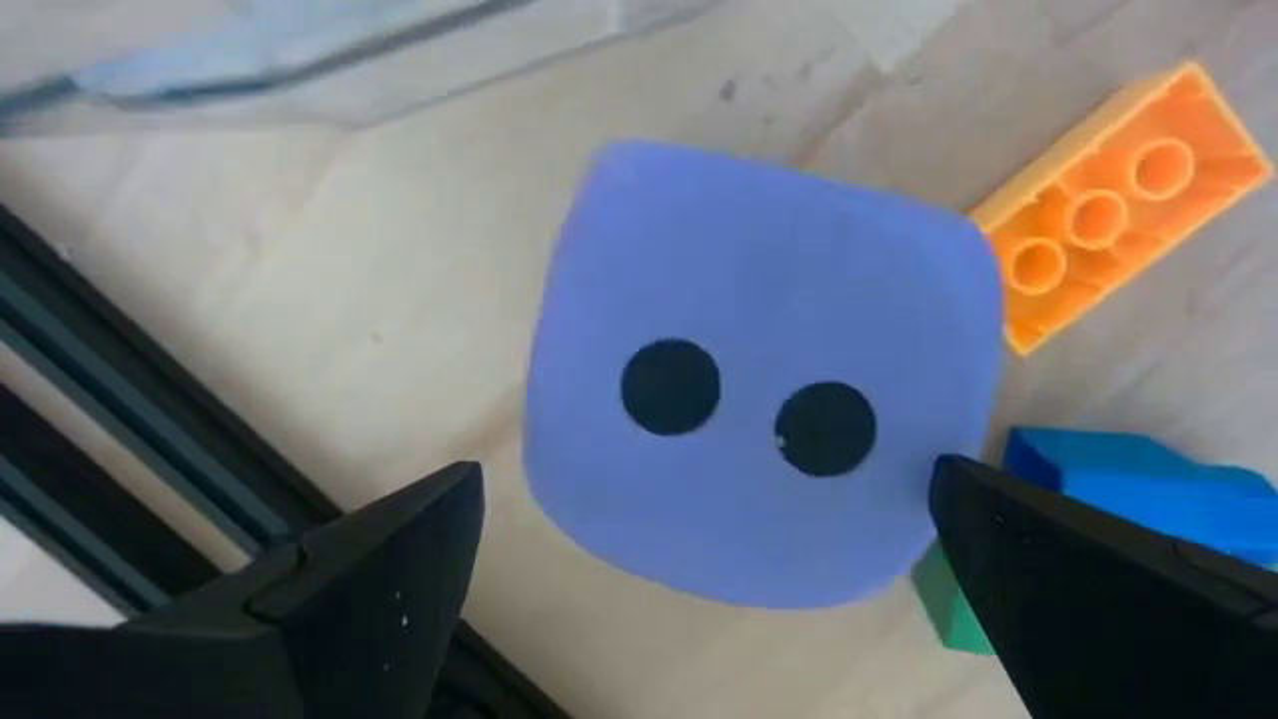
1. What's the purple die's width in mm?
77 millimetres
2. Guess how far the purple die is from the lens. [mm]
103 millimetres
